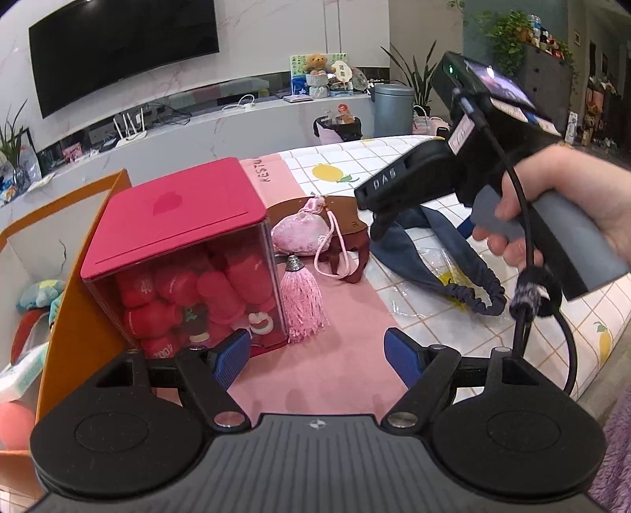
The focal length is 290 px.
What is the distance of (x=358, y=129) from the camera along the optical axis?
4.514ft

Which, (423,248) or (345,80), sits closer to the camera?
(423,248)

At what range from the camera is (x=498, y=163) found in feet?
0.500

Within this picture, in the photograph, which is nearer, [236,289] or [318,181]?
[236,289]

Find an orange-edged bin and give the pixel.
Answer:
(75, 253)

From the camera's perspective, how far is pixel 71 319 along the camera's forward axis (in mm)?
110

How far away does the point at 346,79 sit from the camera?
5.224 feet

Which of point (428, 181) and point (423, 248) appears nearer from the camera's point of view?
point (428, 181)

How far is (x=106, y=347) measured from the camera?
13.9 centimetres

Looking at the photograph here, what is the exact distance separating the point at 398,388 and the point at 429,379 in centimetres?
13.0

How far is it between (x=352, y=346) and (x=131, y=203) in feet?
0.665

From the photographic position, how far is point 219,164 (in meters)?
0.225

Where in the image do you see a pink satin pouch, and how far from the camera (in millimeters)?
(300, 235), 294 millimeters

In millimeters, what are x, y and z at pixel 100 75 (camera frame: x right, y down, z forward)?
(-1213, -1061, 1061)

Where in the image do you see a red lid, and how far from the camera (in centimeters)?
[178, 245], 14.5 centimeters

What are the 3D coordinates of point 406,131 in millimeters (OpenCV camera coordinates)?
(539, -788, 1582)

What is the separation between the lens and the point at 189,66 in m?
1.319

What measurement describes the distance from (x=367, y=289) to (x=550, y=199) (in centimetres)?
17.7

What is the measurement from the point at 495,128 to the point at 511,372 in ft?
0.439

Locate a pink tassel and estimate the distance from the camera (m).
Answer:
(302, 304), 0.255 m

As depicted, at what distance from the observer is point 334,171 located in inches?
18.12
